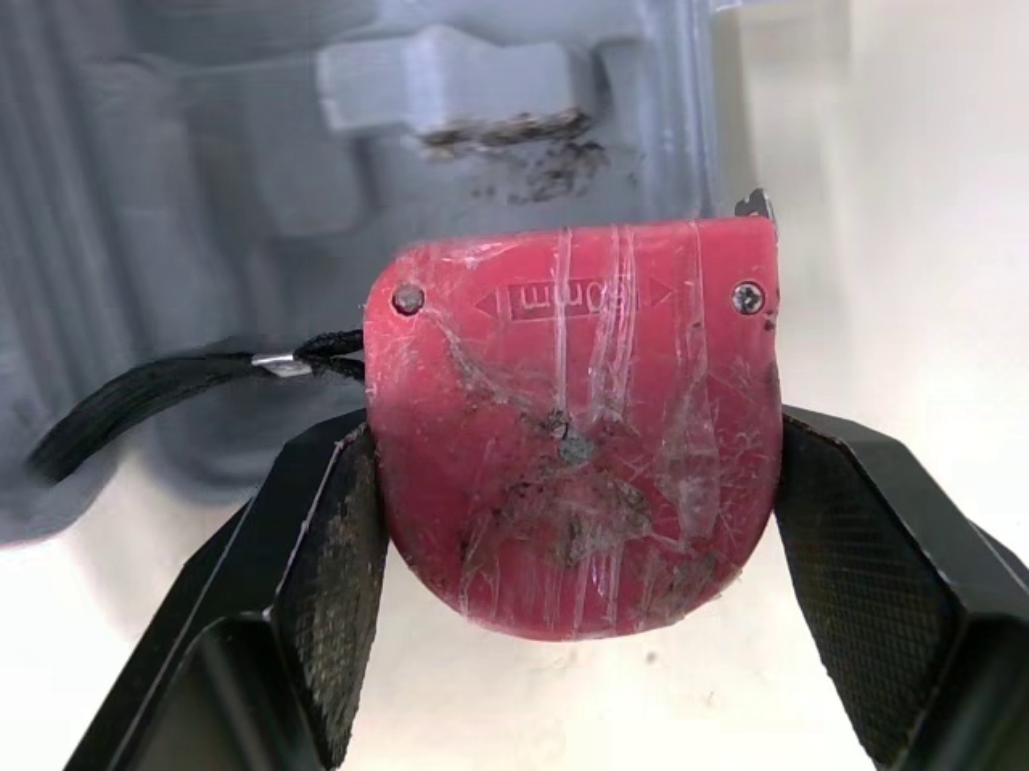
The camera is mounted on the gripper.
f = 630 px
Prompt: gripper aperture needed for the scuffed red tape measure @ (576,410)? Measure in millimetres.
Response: 55

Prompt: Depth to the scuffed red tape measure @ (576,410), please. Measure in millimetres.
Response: 85

